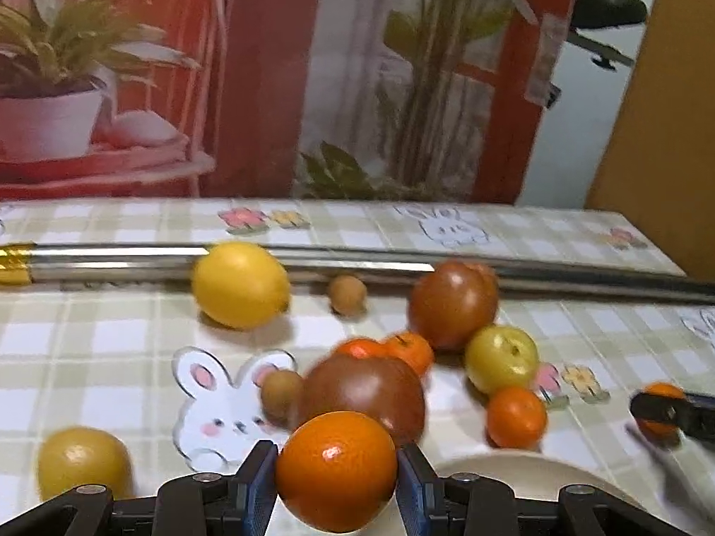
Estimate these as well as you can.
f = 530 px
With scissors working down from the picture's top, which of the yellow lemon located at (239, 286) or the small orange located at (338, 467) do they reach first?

the yellow lemon

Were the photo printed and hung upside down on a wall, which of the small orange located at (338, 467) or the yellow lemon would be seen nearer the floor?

the yellow lemon

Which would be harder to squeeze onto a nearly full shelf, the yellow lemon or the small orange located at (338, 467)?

the yellow lemon

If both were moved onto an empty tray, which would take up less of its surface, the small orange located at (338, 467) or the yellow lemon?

the small orange

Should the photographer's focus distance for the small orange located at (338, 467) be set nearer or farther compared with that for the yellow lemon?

nearer

